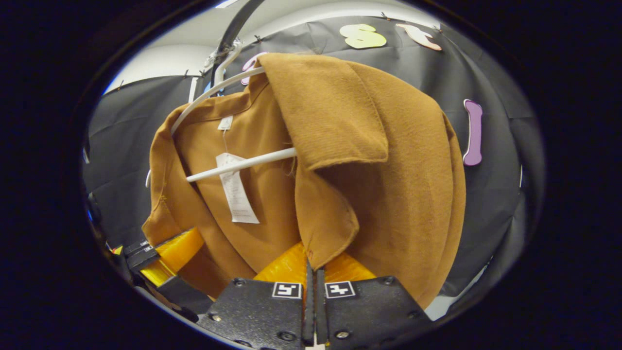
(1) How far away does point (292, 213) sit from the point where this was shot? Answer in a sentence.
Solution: Relative to the camera, point (292, 213) sits at a depth of 5.6 inches.
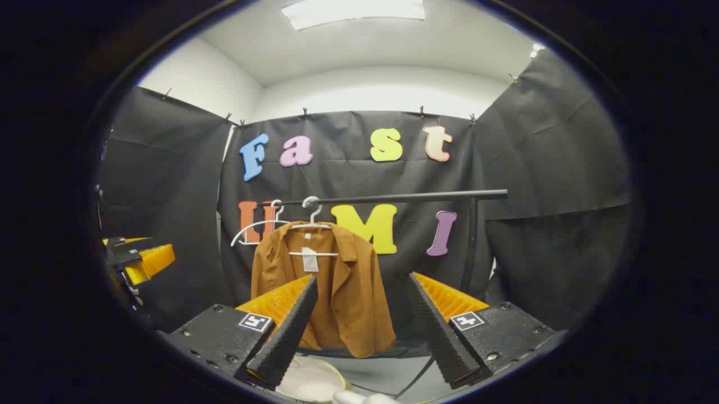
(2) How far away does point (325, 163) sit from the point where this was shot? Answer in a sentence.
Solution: Relative to the camera, point (325, 163) sits at a depth of 42.7 inches.
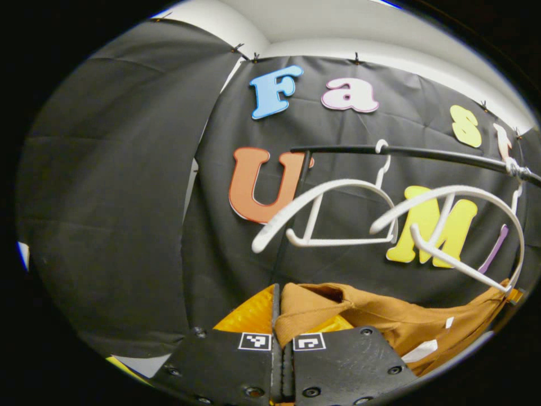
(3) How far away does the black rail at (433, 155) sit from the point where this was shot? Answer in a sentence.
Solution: Relative to the camera, the black rail at (433, 155) sits at a depth of 6.7 inches.
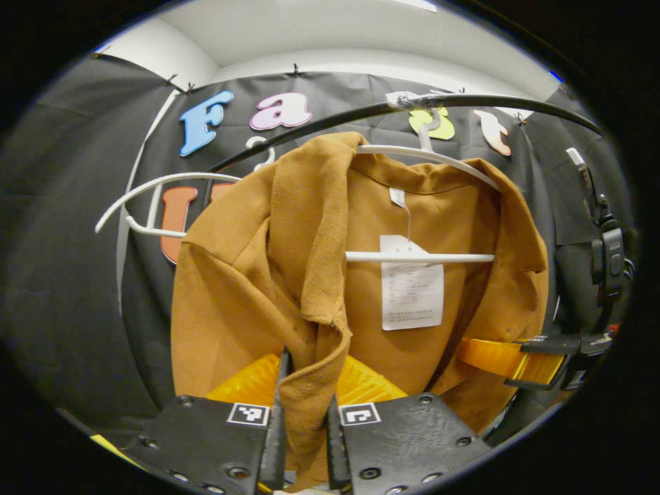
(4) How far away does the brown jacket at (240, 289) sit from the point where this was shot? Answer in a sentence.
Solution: Relative to the camera, the brown jacket at (240, 289) sits at a depth of 4.8 inches.
